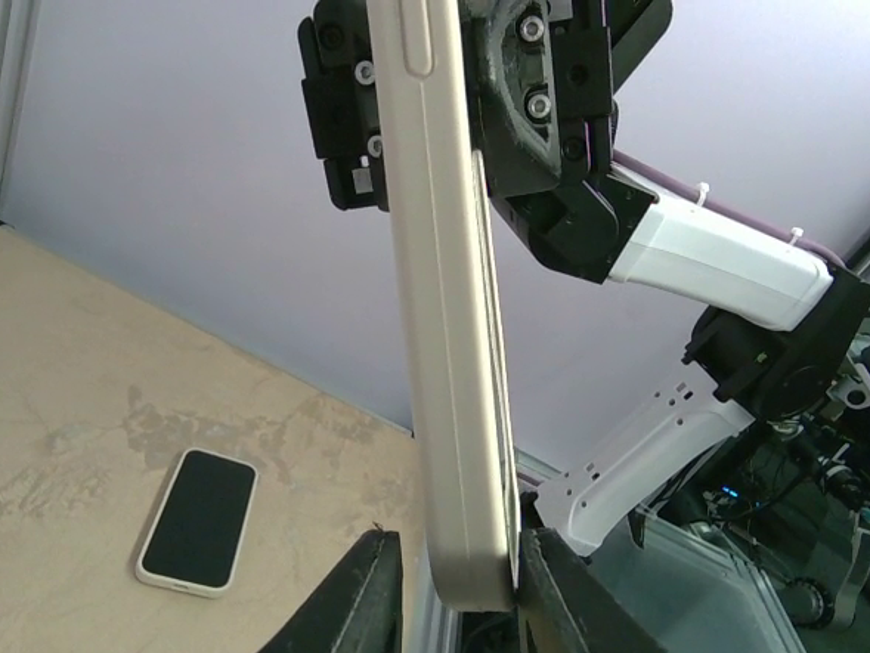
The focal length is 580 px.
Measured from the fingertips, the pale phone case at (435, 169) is 6.2 cm away.
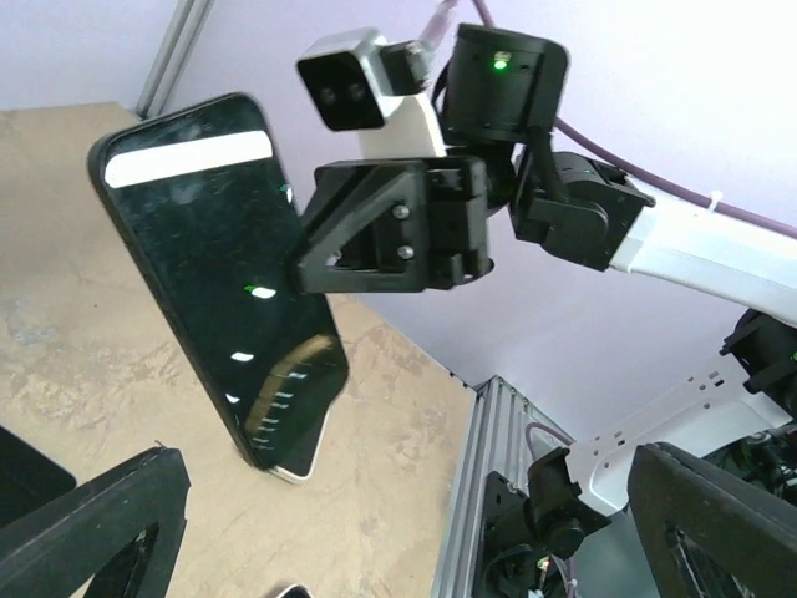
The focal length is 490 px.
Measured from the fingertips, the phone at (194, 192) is 12.3 cm away.
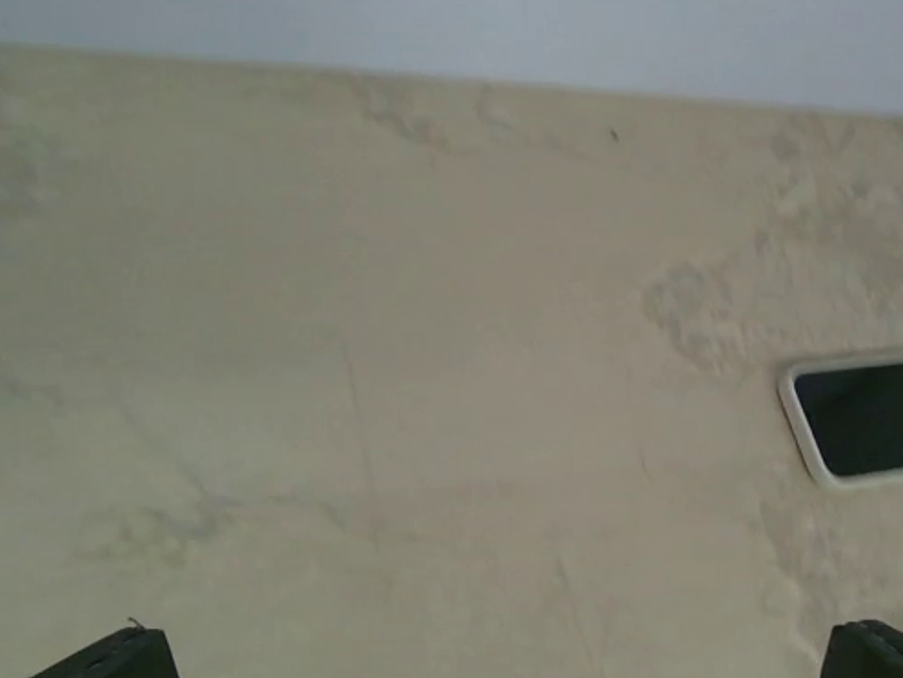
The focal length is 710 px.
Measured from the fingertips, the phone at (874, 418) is 39.6 cm away.
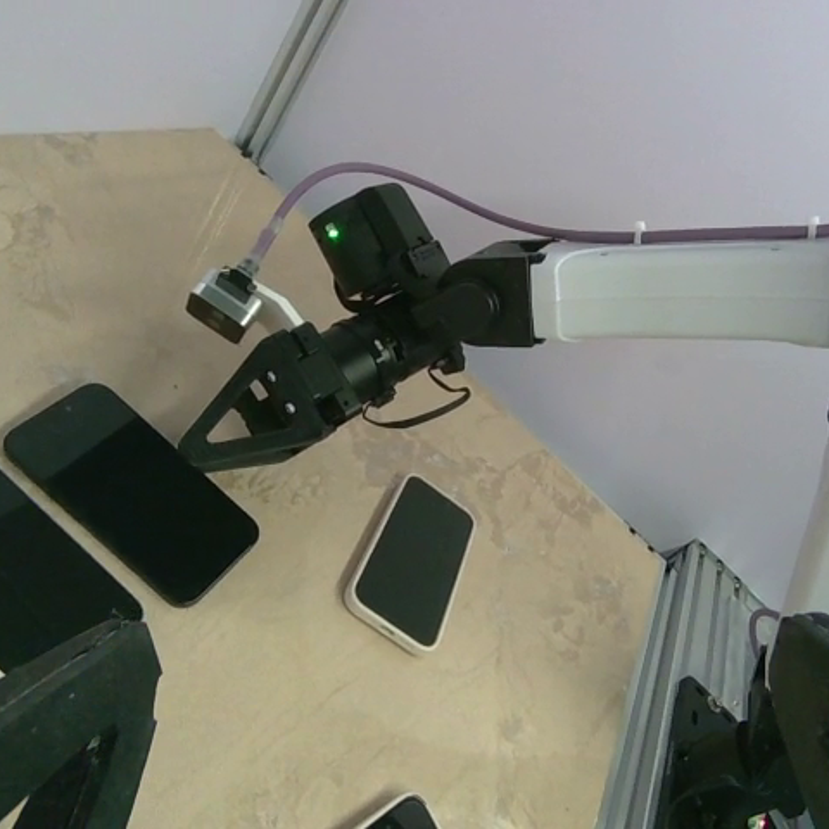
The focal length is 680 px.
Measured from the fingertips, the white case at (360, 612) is 37.8 cm away.
